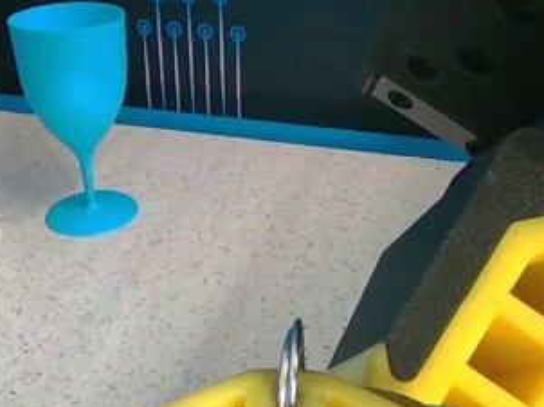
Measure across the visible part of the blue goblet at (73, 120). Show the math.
Real size ≈ 18.2 cm
Opposite edges: (64, 2), (83, 234)
Apparent size = √((83 - 64)² + (234 - 2)²) = 233 px
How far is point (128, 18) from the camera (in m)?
0.785
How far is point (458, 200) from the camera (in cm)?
10.1
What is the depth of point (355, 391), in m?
0.083
